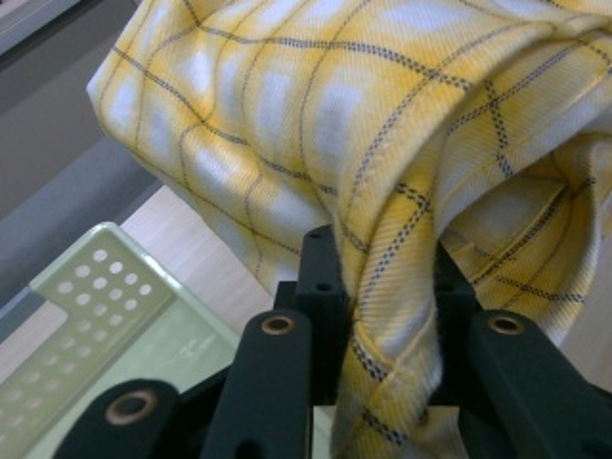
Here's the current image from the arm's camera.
Prompt: How far is the point at 601,285 away from the point at 16,171 in cm? Answer in JSON.
Response: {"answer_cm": 161.1}

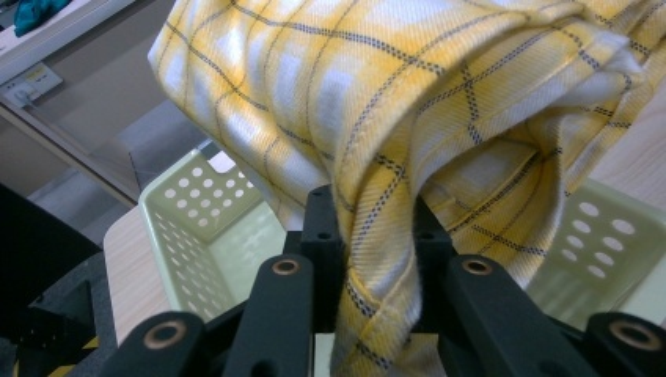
Prompt: How far is the point at 197,24 away from the point at 19,347 in cm? Answer in JSON.
Response: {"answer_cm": 169.6}

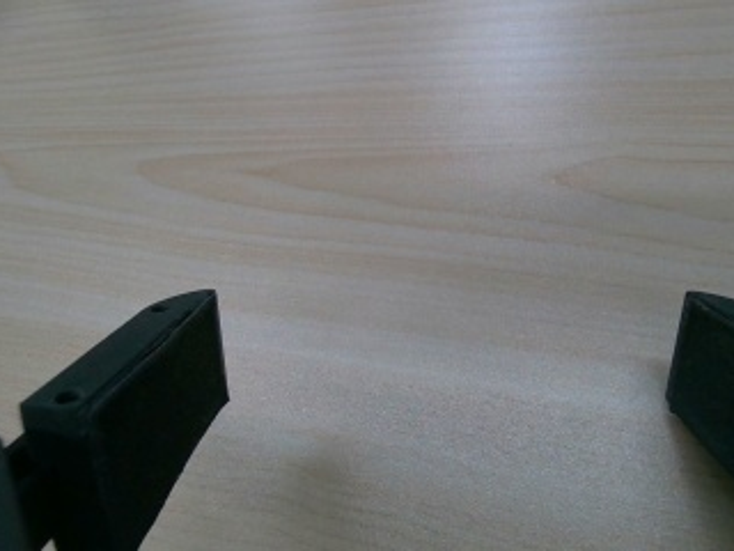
Prompt: How far is the point at 349,320 away from the point at 716,278 in cm? Answer in JSON.
Response: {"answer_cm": 8.6}

